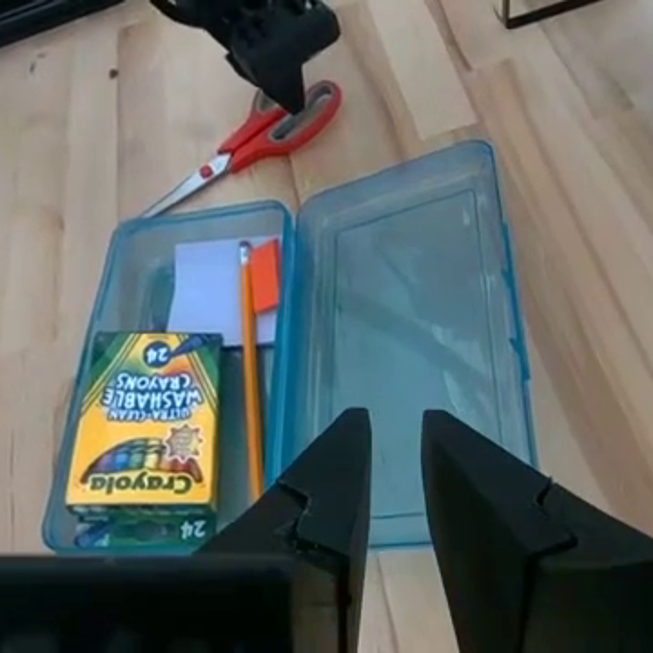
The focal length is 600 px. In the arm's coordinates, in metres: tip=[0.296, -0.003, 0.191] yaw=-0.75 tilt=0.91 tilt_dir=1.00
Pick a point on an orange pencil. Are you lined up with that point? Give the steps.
Orange pencil: pixel (251, 365)
Where the gripper would land, going straight down: (467, 581)
Gap right in the picture: about -0.113 m
Gap up in the picture: about 0.119 m
Picture right, in the arm's axes = (cos(yaw), sin(yaw)) = (cos(-0.75), sin(-0.75)) = (0.732, -0.682)
Picture up, in the arm's axes = (-sin(yaw), cos(yaw)) = (0.682, 0.732)
Move = gap right * picture right + gap up * picture up = -0.113 * (0.732, -0.682) + 0.119 * (0.682, 0.732) = (-0.002, 0.164) m
Goal = tip + move = (0.296, -0.003) + (-0.002, 0.164) = (0.294, 0.161) m
Distance to move = sqrt((-0.002)^2 + 0.164^2) = 0.164 m
Lined up (within 0.02 m)? 0.164 >= 0.02, so no
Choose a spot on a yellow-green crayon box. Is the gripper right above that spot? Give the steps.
Yellow-green crayon box: pixel (146, 421)
Where the gripper would land, going straight down: (467, 581)
Gap right in the picture: about -0.158 m
Gap up in the picture: about 0.078 m
Picture right, in the arm's axes = (cos(yaw), sin(yaw)) = (cos(-0.75), sin(-0.75)) = (0.732, -0.682)
Picture up, in the arm's axes = (-sin(yaw), cos(yaw)) = (0.682, 0.732)
Move = gap right * picture right + gap up * picture up = -0.158 * (0.732, -0.682) + 0.078 * (0.682, 0.732) = (-0.062, 0.165) m
Goal = tip + move = (0.296, -0.003) + (-0.062, 0.165) = (0.234, 0.162) m
Distance to move = sqrt((-0.062)^2 + 0.165^2) = 0.176 m
Lined up (within 0.02 m)? 0.176 >= 0.02, so no
